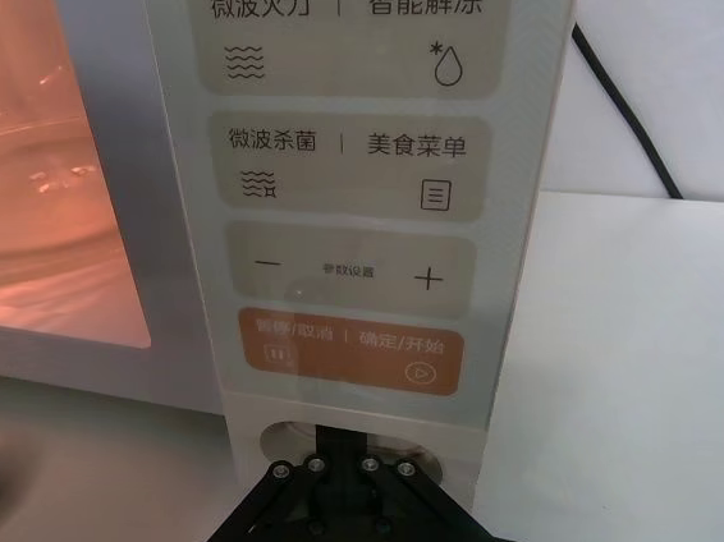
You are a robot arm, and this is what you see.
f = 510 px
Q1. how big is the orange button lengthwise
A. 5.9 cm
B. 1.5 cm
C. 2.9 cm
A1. A.

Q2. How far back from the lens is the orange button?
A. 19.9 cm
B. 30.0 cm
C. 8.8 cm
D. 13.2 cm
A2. D.

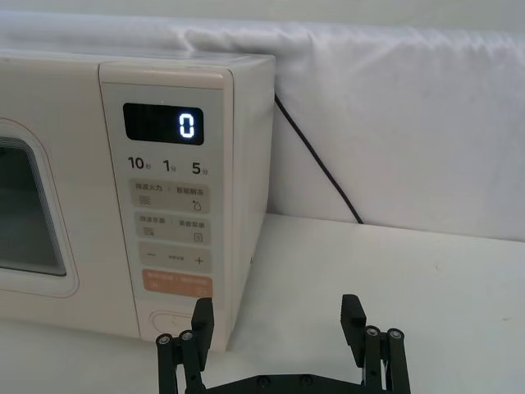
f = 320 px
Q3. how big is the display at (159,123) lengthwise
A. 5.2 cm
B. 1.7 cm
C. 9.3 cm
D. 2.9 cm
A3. A.

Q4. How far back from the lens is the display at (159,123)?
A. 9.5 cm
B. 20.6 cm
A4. B.

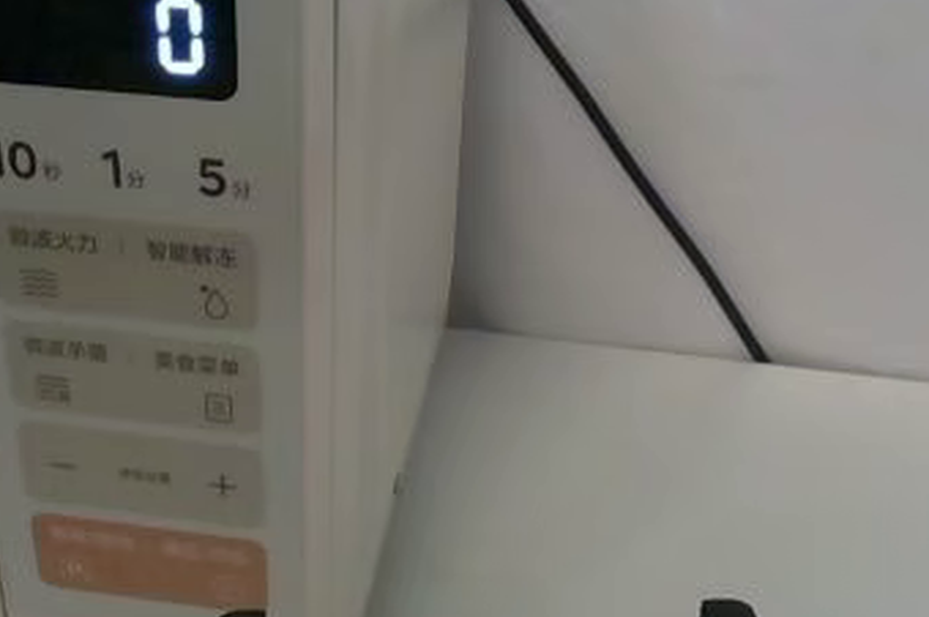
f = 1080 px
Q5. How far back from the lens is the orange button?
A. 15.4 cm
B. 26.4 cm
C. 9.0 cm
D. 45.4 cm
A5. B.

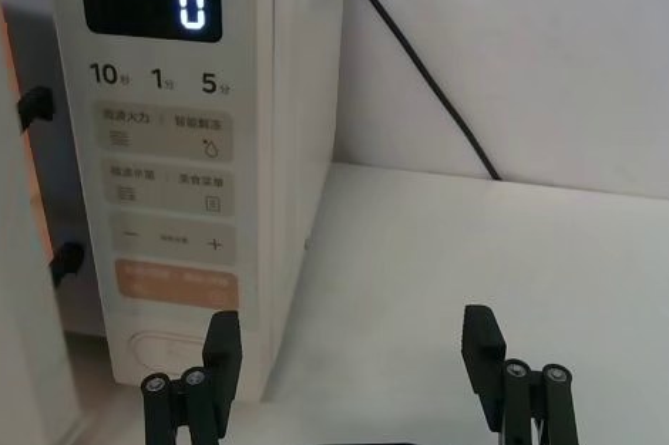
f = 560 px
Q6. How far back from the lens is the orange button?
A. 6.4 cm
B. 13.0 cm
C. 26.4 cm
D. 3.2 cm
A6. C.

